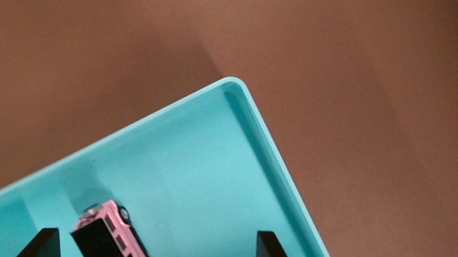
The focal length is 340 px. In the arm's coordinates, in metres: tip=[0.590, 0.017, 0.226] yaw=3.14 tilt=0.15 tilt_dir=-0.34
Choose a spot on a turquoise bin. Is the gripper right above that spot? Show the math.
Turquoise bin: at (196, 170)
Spot straight below the gripper: (199, 153)
Gap right in the image ≈ -0.003 m
Gap up in the image ≈ -0.020 m
Image right, in the arm's axes = (cos(yaw), sin(yaw)) = (cos(3.14), sin(3.14)) = (-1.000, 0.002)
Image up, in the arm's axes = (-sin(yaw), cos(yaw)) = (-0.002, -1.000)
Move = gap right × image right + gap up × image up = -0.003 × (-1.000, 0.002) + (-0.020) × (-0.002, -1.000) = (0.003, 0.020) m
Target = tip + move = (0.590, 0.017) + (0.003, 0.020) = (0.593, 0.037) m
Length of the move = √(0.003² + 0.020²) = 0.02022 m
Lined up (within 0.02 m)? 0.02022 ≥ 0.02, so no
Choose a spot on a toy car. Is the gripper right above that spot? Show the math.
Toy car: at (106, 239)
Spot straight below the gripper: (199, 153)
Gap right in the image ≈ -0.096 m
Gap up in the image ≈ -0.083 m
Image right, in the arm's axes = (cos(yaw), sin(yaw)) = (cos(3.14), sin(3.14)) = (-1.000, 0.002)
Image up, in the arm's axes = (-sin(yaw), cos(yaw)) = (-0.002, -1.000)
Move = gap right × image right + gap up × image up = -0.096 × (-1.000, 0.002) + (-0.083) × (-0.002, -1.000) = (0.096, 0.083) m
Target = tip + move = (0.590, 0.017) + (0.096, 0.083) = (0.686, 0.100) m
Length of the move = √(0.096² + 0.083²) = 0.127 m
Lined up (within 0.02 m)? 0.127 ≥ 0.02, so no
